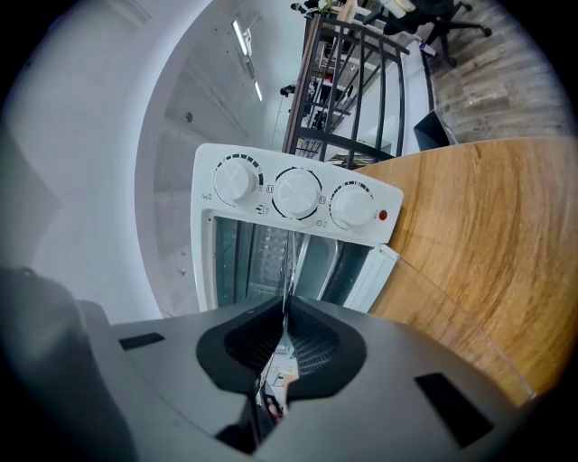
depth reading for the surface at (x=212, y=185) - 0.131 m
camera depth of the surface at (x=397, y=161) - 0.173 m
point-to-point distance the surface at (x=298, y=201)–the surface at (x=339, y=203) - 0.044 m
